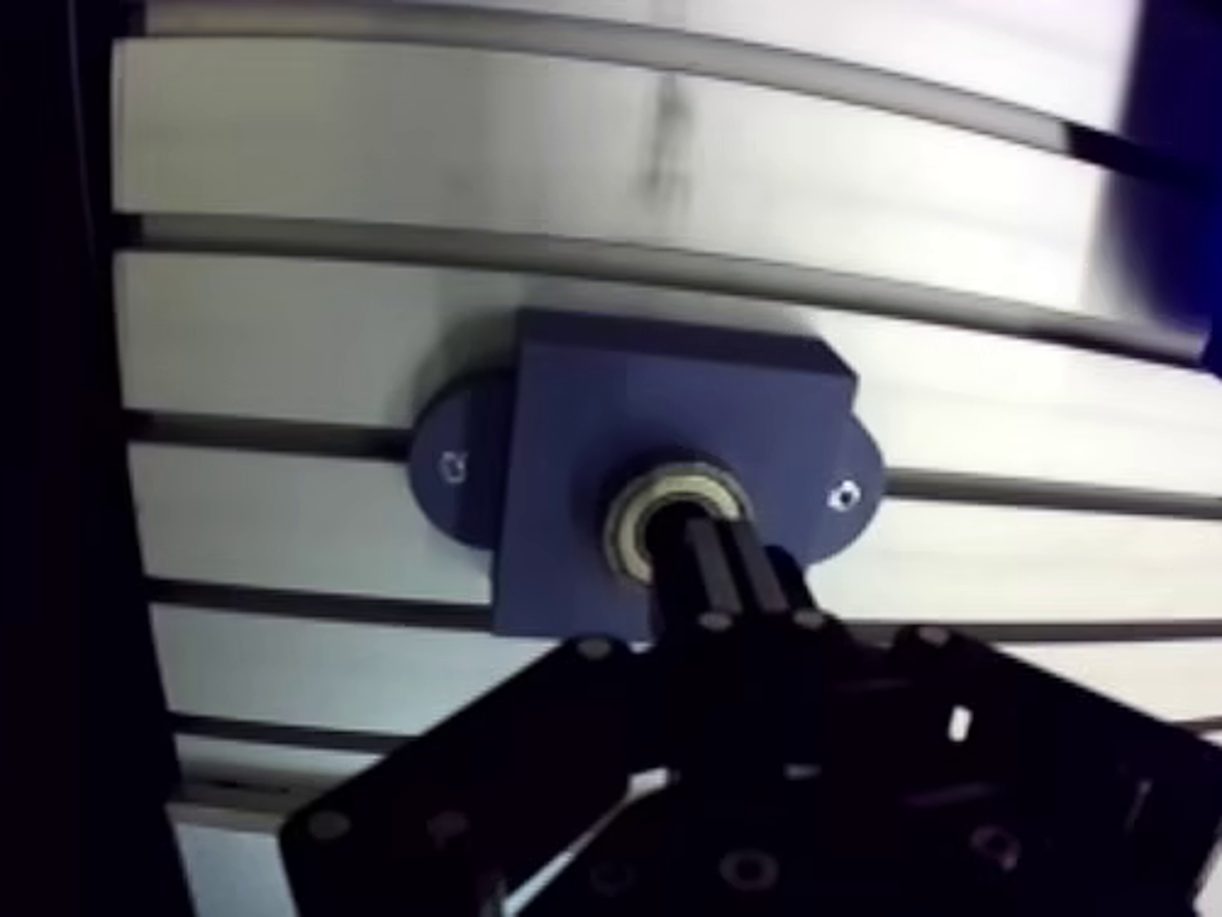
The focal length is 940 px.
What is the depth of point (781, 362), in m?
0.202
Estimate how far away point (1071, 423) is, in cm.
23.5
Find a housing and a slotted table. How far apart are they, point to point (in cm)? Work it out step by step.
Housing: at (586, 403), depth ≈ 19.7 cm
Slotted table: at (381, 149), depth ≈ 19.3 cm
Offset in the image plane ≈ 7.1 cm
Depth offset = 19.7 - 19.3 = 0.4 cm
Distance = √(offset in the image plane² + depth offset²) = √(7.1² + 0.4²) = 7.1 cm
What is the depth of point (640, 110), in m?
0.192
